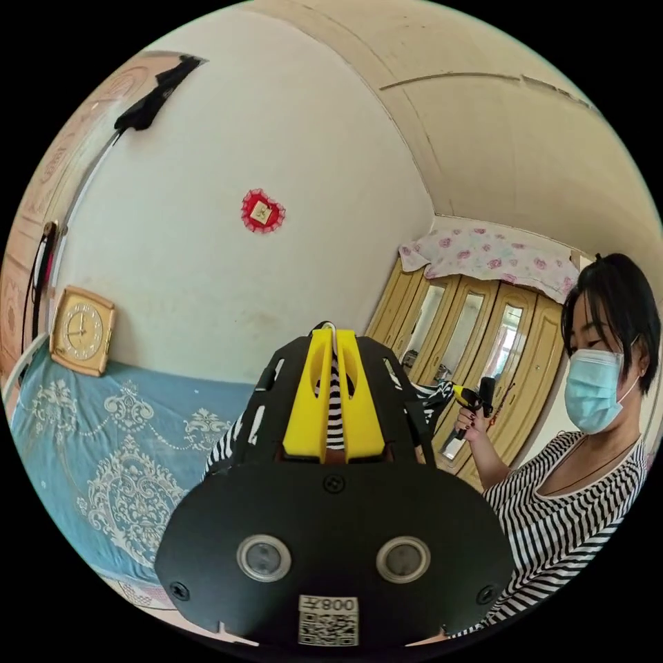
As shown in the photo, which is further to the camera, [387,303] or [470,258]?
[387,303]

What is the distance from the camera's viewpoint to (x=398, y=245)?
240.9cm

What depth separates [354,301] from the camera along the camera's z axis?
2.206m

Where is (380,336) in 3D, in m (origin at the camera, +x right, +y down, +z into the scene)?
(0.564, -0.023, 2.391)

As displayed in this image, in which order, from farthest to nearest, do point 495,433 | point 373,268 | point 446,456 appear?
point 373,268
point 446,456
point 495,433

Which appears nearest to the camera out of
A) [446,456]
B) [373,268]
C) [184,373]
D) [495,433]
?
[184,373]

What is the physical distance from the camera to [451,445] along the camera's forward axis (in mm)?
1659

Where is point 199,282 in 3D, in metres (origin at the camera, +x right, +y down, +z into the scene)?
(-0.890, -0.366, 1.073)

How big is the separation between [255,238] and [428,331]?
76.94 inches

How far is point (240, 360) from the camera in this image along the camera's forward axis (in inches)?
58.04

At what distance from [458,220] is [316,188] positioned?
2.664 metres

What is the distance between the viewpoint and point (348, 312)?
2.210m

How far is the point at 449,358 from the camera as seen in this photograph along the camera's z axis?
1889mm

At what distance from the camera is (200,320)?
115.5 centimetres

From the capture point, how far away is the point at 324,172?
1324mm

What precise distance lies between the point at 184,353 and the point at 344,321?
1.640 metres

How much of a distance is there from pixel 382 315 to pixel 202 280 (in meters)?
2.033

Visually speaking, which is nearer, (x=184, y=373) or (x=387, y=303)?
(x=184, y=373)

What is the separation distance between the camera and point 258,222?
1189 mm

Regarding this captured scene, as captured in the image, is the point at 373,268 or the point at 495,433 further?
the point at 373,268

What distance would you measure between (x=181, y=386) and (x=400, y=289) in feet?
8.083

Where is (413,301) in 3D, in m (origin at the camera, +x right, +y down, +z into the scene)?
(0.944, -0.446, 2.215)

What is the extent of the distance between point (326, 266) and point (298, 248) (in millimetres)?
349
